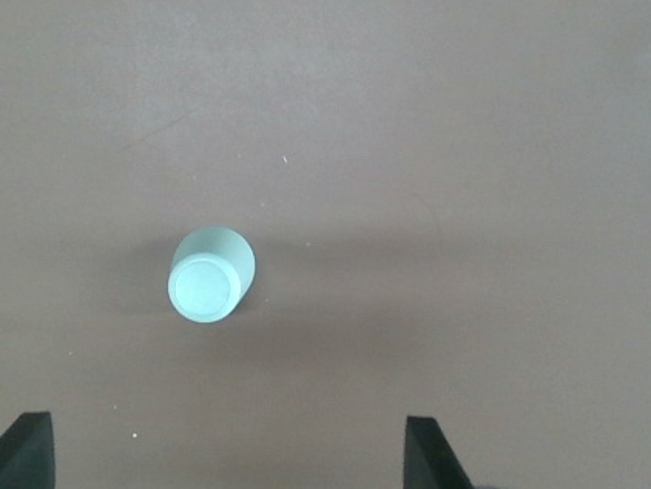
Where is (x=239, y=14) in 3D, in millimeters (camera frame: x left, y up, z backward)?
(74, 199, -503)

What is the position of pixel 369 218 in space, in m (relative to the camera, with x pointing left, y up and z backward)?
(-0.039, 0.024, -0.545)

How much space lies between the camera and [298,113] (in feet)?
1.716

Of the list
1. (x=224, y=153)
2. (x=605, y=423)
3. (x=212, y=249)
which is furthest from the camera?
(x=605, y=423)

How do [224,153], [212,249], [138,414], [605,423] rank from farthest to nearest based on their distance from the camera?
[605,423] > [138,414] > [224,153] > [212,249]

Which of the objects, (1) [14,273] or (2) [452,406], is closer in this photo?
(1) [14,273]

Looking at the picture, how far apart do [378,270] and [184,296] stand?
18.7 cm

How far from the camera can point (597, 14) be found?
0.530 m

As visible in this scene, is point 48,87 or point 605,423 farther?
point 605,423

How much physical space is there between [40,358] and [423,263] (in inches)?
14.40

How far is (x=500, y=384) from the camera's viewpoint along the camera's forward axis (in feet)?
1.916

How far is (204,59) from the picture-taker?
0.507 meters

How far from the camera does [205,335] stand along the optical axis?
0.551 meters

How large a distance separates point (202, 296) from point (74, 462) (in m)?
0.247

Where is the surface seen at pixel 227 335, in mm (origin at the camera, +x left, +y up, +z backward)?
(92, -84, -553)

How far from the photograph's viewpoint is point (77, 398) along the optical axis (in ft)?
1.807

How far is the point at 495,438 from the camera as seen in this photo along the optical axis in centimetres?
59.4

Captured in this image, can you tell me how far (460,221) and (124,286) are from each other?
1.024ft

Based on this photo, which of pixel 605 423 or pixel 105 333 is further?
pixel 605 423

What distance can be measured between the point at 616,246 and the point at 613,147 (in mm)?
91

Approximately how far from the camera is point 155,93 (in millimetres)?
508

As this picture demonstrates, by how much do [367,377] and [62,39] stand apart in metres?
0.411

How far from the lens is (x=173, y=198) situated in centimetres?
52.6
